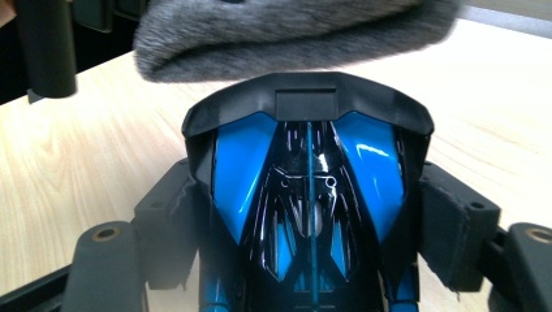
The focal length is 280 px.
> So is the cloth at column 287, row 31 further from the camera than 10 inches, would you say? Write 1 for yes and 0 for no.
0
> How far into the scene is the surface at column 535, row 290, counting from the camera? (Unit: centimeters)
Somewhere near 4.9 centimeters.
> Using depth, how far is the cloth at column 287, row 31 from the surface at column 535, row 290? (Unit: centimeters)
The distance is about 11.4 centimeters.
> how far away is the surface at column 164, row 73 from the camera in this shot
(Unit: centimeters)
Depth: 13.6 centimeters.
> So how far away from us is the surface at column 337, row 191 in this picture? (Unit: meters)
Its depth is about 0.075 meters.
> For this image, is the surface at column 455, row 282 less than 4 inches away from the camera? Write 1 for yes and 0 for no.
1
